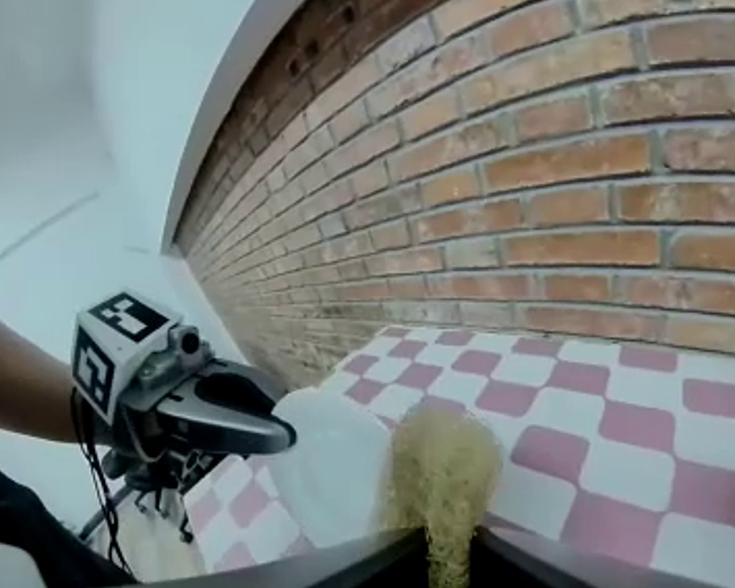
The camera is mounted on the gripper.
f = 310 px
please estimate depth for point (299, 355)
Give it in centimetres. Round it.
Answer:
Around 151 cm.
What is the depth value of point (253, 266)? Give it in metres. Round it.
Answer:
Around 1.37 m.
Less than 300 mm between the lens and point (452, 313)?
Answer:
No.
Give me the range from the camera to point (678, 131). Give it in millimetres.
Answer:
Around 230 mm.
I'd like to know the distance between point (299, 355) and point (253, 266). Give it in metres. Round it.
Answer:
Around 0.45 m.
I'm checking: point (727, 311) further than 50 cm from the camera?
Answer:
No.
